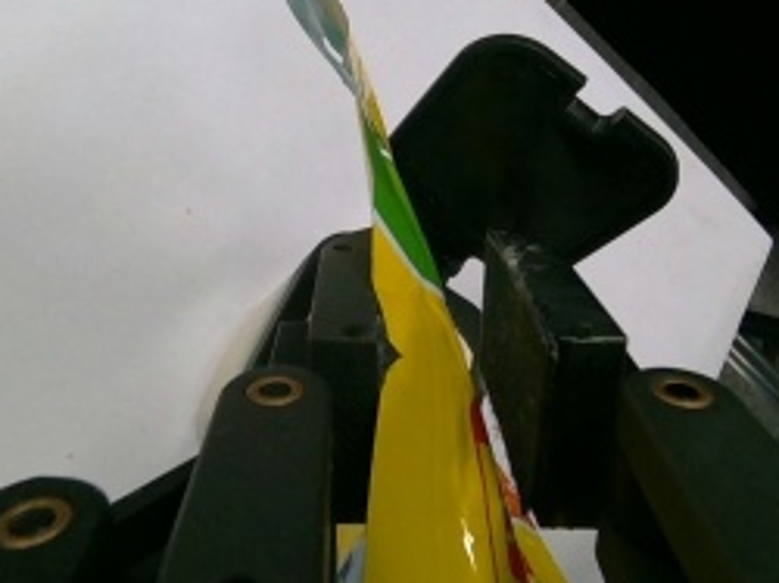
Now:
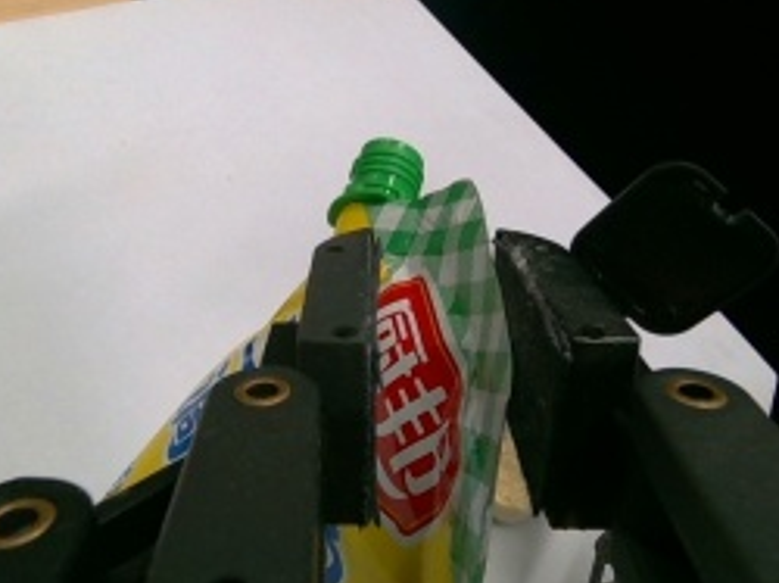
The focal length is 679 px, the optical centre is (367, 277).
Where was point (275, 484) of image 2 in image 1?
on the gripper
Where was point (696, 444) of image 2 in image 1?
on the gripper
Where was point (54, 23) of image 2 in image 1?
out of view
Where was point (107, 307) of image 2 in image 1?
out of view
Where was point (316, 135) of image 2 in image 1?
out of view
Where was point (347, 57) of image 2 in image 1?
out of view
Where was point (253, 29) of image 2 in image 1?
out of view
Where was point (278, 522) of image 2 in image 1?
on the gripper
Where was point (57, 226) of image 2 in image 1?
out of view
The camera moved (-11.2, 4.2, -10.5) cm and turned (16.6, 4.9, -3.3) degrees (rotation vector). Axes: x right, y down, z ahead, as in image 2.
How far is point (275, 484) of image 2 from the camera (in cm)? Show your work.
In image 1: it moves with the camera, so can't triangulate
Depth ≈ 5.9 cm
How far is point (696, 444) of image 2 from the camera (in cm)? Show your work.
In image 1: it moves with the camera, so can't triangulate
Depth ≈ 6.4 cm
